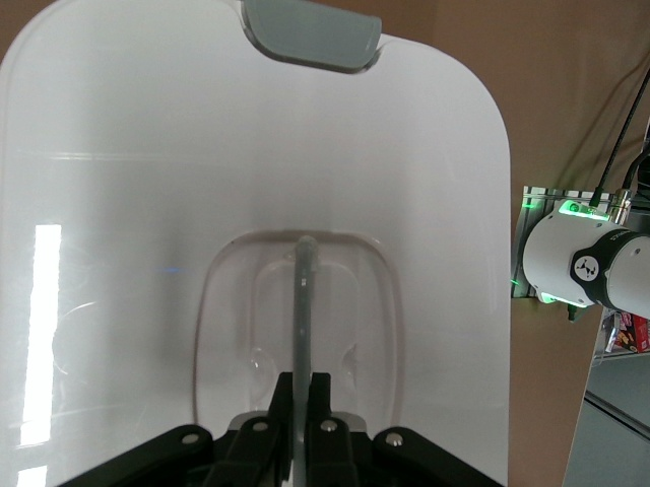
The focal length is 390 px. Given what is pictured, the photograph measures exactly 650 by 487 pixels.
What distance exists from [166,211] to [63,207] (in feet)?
0.129

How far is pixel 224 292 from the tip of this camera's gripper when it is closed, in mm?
60

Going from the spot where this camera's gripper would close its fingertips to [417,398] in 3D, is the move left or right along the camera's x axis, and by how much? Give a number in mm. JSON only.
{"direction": "right", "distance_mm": 56}

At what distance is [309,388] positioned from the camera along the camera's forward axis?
14.6cm

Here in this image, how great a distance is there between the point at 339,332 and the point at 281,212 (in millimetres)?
66

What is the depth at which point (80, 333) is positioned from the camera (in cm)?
16.4

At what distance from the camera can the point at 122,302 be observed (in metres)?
0.172

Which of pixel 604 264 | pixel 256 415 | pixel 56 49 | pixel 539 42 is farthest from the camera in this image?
pixel 539 42

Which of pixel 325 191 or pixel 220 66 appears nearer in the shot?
pixel 220 66

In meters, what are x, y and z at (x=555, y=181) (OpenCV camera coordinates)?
(0.384, -0.113, 0.662)

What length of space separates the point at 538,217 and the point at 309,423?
67.0cm

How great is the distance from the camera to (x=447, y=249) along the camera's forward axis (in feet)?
0.661

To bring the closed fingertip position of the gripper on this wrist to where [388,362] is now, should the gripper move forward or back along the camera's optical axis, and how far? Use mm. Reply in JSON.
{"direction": "forward", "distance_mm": 37}

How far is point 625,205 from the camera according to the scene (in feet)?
2.124

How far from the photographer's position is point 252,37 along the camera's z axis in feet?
0.578

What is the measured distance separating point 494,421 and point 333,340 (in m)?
0.095

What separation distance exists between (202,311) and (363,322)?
0.257 feet

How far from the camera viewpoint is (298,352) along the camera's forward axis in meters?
0.171

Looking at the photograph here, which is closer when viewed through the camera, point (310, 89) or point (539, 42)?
point (310, 89)

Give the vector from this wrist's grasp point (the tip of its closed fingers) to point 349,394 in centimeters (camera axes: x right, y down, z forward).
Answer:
(2.1, 1.1, 3.1)

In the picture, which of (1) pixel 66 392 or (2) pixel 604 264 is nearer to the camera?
(1) pixel 66 392

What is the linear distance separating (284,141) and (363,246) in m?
0.064

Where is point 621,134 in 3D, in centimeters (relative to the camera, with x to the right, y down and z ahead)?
(49.3, -19.1, 65.6)

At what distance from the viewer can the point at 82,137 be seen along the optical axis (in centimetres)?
16.0

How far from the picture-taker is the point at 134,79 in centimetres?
16.3

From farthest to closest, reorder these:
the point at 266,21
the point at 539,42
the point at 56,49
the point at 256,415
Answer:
1. the point at 539,42
2. the point at 266,21
3. the point at 56,49
4. the point at 256,415

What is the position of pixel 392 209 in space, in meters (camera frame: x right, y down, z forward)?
(0.033, -0.020, 0.200)
